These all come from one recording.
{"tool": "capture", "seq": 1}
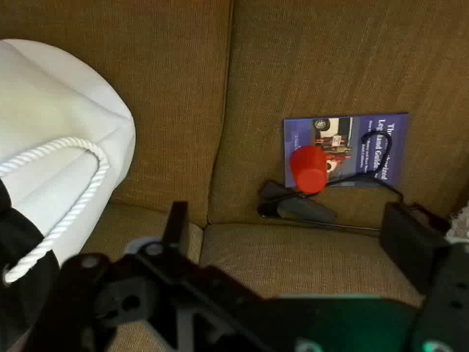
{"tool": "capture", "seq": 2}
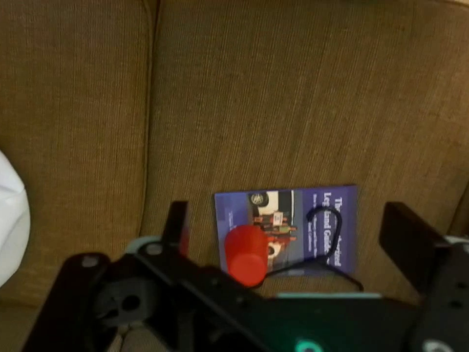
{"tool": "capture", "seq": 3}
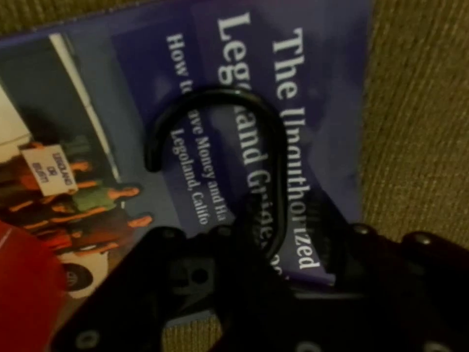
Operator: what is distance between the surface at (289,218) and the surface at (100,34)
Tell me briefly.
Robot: ~11.3 cm
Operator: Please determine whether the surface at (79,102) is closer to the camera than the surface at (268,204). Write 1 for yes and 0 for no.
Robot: 1
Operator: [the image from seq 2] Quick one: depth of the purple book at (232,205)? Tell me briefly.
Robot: About 59.7 cm.
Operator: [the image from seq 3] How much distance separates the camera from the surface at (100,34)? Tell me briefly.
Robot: Depth: 12.0 cm.
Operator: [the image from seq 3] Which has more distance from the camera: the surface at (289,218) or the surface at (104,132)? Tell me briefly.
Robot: the surface at (289,218)
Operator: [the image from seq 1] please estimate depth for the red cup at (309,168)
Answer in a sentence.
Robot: The red cup at (309,168) sits about 67.9 cm away.
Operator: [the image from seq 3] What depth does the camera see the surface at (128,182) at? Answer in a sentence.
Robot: Its depth is about 15.0 cm.
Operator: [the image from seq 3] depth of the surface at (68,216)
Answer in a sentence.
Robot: The camera is 15.3 cm from the surface at (68,216).
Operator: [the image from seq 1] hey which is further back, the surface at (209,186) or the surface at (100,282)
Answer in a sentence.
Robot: My answer is the surface at (209,186).
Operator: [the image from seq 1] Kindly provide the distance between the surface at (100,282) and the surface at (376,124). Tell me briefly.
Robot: approx 69.1 cm
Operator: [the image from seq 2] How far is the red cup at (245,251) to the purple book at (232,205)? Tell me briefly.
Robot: Somewhere around 9.5 cm.
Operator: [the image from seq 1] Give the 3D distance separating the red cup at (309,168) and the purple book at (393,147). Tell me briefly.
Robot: About 18.3 cm apart.
